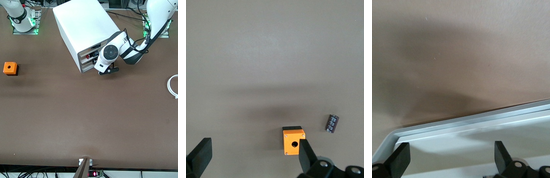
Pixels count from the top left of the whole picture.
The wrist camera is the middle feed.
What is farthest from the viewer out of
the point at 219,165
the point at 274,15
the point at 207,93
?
the point at 219,165

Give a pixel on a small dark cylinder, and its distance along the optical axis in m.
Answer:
(331,122), 0.552 m

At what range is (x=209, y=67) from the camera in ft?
1.70

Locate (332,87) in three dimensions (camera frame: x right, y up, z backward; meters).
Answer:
(0.206, 0.005, -0.551)

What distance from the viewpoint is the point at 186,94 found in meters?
0.53

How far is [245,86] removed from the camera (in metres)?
0.54

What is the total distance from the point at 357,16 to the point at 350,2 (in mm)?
54

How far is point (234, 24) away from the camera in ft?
1.64

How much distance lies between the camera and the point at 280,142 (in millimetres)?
577

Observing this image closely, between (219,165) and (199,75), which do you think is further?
(219,165)

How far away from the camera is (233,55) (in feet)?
1.69

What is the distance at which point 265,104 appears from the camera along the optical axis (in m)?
0.55

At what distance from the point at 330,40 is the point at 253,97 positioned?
1.108 ft

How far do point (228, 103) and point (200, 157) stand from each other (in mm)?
435

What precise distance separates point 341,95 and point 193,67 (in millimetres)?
548

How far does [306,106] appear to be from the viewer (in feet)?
1.83

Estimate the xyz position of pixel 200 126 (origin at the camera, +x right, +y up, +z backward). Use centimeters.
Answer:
(-28.5, -14.5, -55.2)

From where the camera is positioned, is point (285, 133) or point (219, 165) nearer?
point (285, 133)
